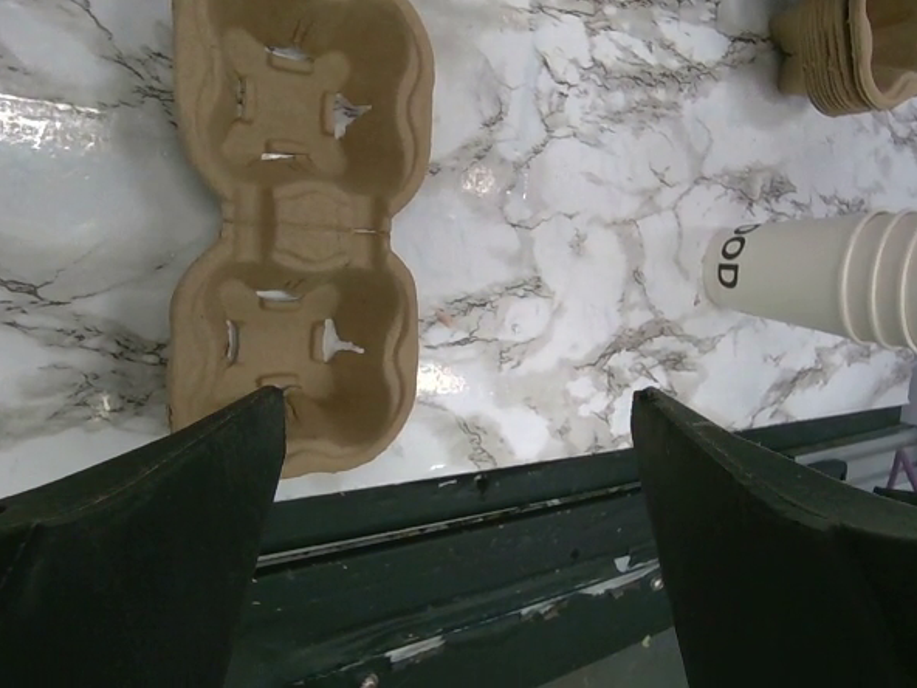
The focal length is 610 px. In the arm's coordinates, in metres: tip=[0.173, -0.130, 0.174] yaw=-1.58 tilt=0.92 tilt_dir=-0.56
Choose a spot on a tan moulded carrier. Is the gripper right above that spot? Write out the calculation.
Tan moulded carrier: pixel (302, 53)
Going straight down, the gripper lands at: (273, 325)
Gap right in the image: about 0.018 m
Gap up in the image: about 0.124 m
Image right, in the arm's axes = (cos(yaw), sin(yaw)) = (cos(-1.58), sin(-1.58)) = (-0.009, -1.000)
Image up, in the arm's axes = (-sin(yaw), cos(yaw)) = (1.000, -0.009)
Move = gap right * image right + gap up * image up = 0.018 * (-0.009, -1.000) + 0.124 * (1.000, -0.009) = (0.124, -0.019) m
Goal = tip + move = (0.173, -0.130) + (0.124, -0.019) = (0.297, -0.149) m
Length of the move = sqrt(0.124^2 + (-0.019)^2) = 0.125 m
Lined up (within 0.02 m)? 0.125 >= 0.02, so no
